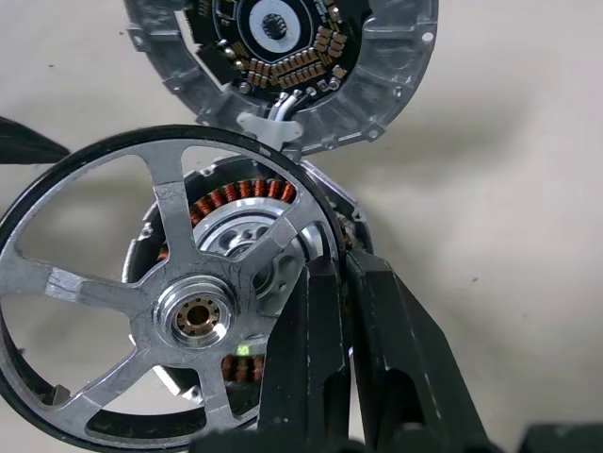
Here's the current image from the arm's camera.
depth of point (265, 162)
9.8 centimeters
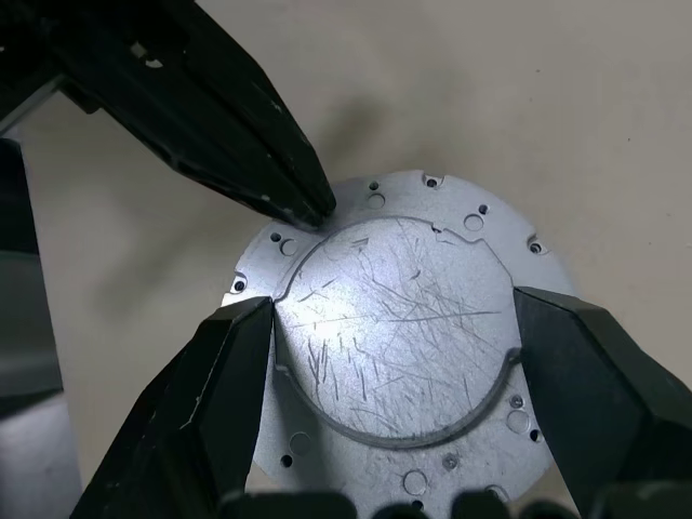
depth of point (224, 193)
9.9 centimeters
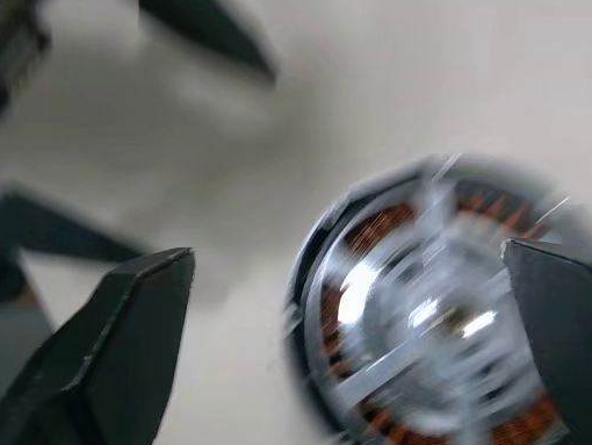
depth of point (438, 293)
12.9 centimeters
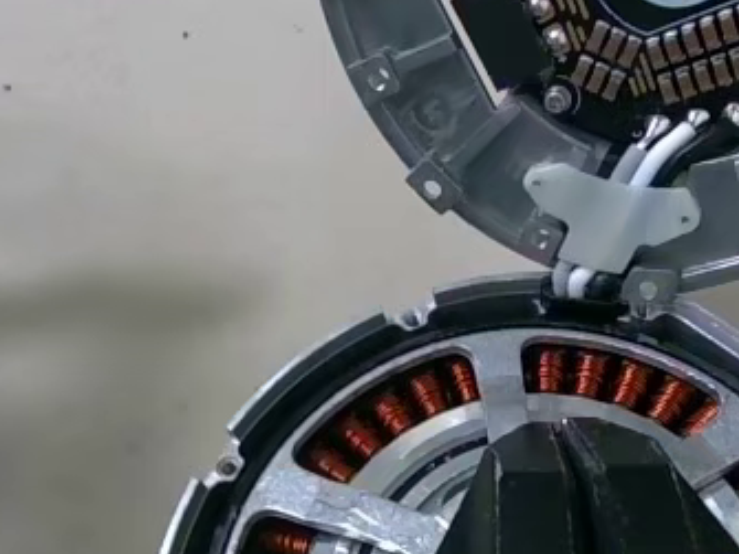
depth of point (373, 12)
11.6 centimeters
